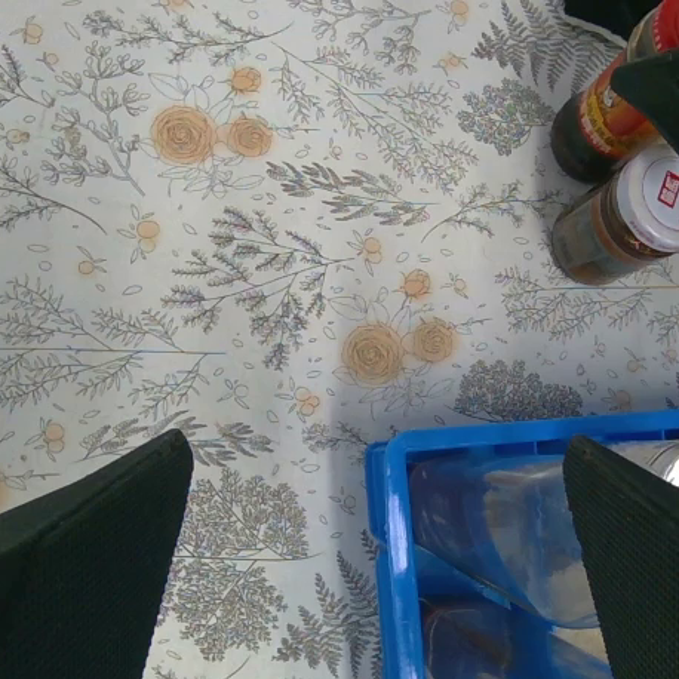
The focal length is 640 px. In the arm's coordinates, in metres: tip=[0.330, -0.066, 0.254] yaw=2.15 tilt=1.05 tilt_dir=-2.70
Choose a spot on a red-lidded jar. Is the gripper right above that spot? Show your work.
Red-lidded jar: at (601, 129)
Where the gripper would land: (289, 458)
Gap right in the image ≈ 0.186 m
Gap up in the image ≈ 0.207 m
Image right, in the arm's axes = (cos(yaw), sin(yaw)) = (cos(2.15), sin(2.15)) = (-0.547, 0.837)
Image up, in the arm's axes = (-sin(yaw), cos(yaw)) = (-0.837, -0.547)
Move = gap right * image right + gap up * image up = 0.186 * (-0.547, 0.837) + 0.207 * (-0.837, -0.547) = (-0.275, 0.042) m
Goal = tip + move = (0.330, -0.066) + (-0.275, 0.042) = (0.055, -0.024) m
Length of the move = sqrt((-0.275)^2 + 0.042^2) = 0.278 m
Lined up (within 0.02 m)? 0.278 >= 0.02, so no
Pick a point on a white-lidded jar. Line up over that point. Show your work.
White-lidded jar: at (645, 215)
Where the gripper would land: (289, 458)
Gap right in the image ≈ 0.184 m
Gap up in the image ≈ 0.134 m
Image right, in the arm's axes = (cos(yaw), sin(yaw)) = (cos(2.15), sin(2.15)) = (-0.547, 0.837)
Image up, in the arm's axes = (-sin(yaw), cos(yaw)) = (-0.837, -0.547)
Move = gap right * image right + gap up * image up = 0.184 * (-0.547, 0.837) + 0.134 * (-0.837, -0.547) = (-0.213, 0.081) m
Goal = tip + move = (0.330, -0.066) + (-0.213, 0.081) = (0.117, 0.015) m
Length of the move = sqrt((-0.213)^2 + 0.081^2) = 0.228 m
Already lined up (within 0.02 m)? 0.228 >= 0.02, so no
